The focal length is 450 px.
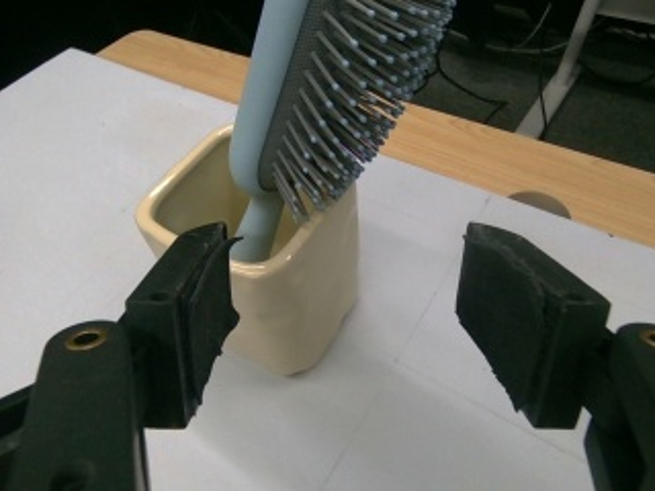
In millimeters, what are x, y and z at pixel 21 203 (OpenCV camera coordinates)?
(-256, -35, 359)

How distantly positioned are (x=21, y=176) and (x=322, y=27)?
37.2 cm

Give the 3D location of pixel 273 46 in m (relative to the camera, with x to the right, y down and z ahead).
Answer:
(-0.016, -0.058, 0.127)

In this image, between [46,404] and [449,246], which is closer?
[46,404]

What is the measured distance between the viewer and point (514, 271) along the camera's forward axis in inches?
3.32

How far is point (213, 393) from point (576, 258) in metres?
0.240

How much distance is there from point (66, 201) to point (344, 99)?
309 millimetres

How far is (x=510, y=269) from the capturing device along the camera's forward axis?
86 mm

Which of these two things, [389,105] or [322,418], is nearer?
[389,105]

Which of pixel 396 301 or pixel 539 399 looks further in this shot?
pixel 396 301

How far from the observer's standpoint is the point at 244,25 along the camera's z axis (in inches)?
59.11

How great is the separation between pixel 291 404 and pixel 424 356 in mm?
80

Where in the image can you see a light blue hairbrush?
[328,93]

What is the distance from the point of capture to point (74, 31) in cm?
110.2

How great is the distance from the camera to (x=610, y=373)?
6.9cm

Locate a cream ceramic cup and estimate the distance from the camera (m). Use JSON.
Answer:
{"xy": [275, 297], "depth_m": 0.181}

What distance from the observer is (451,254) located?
299 millimetres

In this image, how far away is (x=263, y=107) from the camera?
0.140 metres

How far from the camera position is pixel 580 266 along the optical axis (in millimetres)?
286
